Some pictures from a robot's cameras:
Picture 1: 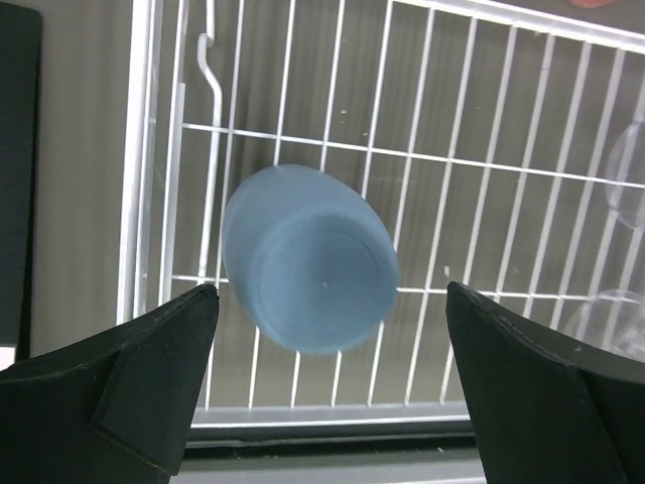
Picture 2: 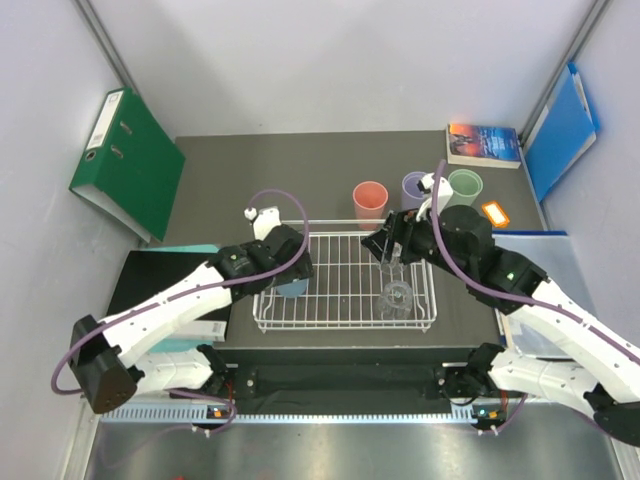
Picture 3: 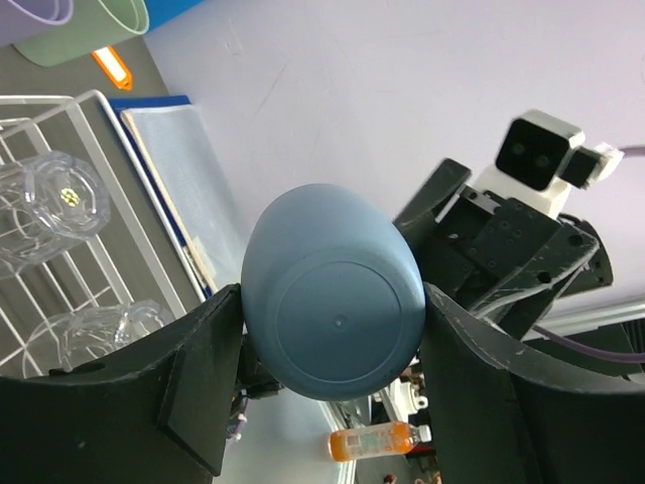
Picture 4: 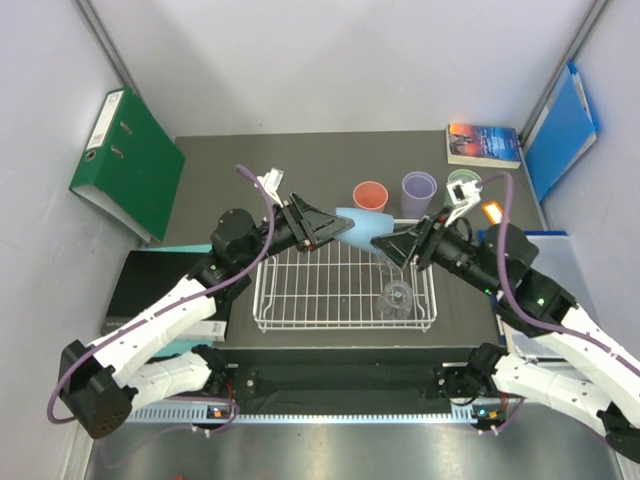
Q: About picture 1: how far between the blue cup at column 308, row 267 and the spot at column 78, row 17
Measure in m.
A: 0.216 m
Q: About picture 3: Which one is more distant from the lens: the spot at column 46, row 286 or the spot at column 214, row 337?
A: the spot at column 46, row 286
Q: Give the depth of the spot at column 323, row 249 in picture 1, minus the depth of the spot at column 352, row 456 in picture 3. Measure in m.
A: -0.715 m
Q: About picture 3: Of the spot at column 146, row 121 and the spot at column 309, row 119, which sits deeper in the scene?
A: the spot at column 309, row 119
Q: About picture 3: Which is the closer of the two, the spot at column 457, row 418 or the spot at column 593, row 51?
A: the spot at column 457, row 418
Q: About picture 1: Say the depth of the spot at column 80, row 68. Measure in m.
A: 0.232 m
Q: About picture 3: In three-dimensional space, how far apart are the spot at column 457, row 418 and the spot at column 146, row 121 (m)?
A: 0.608 m
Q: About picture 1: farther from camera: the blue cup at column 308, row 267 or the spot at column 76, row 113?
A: the spot at column 76, row 113
